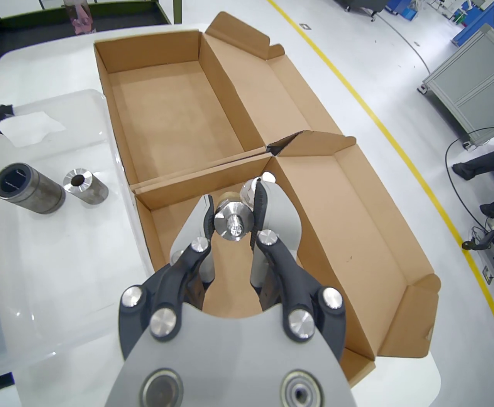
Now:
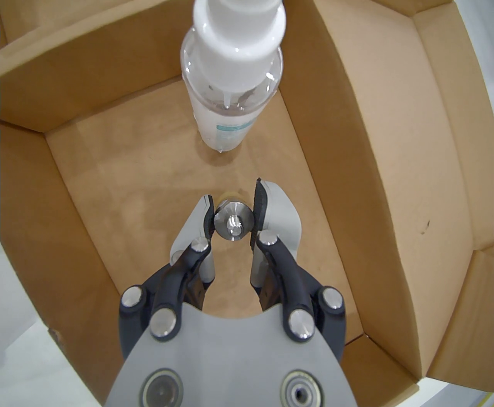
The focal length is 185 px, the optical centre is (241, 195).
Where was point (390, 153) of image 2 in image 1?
[319, 221]
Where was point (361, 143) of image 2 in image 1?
[306, 218]
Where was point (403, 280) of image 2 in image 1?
[338, 282]
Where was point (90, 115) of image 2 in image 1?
[178, 203]
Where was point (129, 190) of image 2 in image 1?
hidden
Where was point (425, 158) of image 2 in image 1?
[343, 224]
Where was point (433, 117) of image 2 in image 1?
[348, 204]
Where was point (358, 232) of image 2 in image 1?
[315, 262]
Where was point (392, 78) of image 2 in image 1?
[319, 190]
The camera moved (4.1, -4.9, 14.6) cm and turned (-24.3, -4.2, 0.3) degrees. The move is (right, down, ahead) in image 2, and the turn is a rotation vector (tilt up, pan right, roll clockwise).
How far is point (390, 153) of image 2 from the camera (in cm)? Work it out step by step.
Match in image 1: (319, 221)
Lens distortion: too large to triangulate
Estimated depth ≈ 11.6 cm
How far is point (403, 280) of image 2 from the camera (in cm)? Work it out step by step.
Match in image 1: (338, 282)
Lens distortion: too large to triangulate
Estimated depth ≈ 11.9 cm
